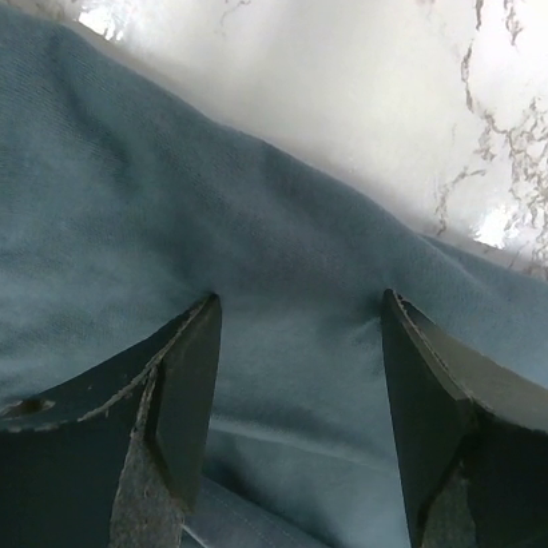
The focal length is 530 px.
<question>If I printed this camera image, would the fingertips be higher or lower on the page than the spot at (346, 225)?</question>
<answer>lower</answer>
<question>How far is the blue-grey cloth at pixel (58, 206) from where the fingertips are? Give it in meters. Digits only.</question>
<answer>0.069</answer>
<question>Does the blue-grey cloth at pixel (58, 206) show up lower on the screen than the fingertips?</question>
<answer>no</answer>
